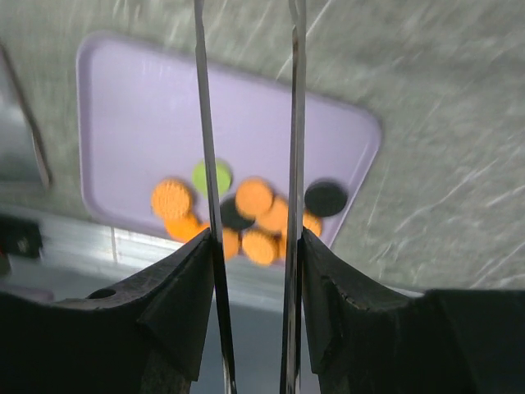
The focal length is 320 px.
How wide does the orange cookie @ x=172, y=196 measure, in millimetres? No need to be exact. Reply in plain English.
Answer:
Around 48 mm across.
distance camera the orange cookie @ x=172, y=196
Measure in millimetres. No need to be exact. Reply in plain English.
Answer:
Roughly 369 mm from the viewpoint.
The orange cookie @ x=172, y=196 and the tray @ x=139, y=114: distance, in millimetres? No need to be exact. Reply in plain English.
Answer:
95 mm
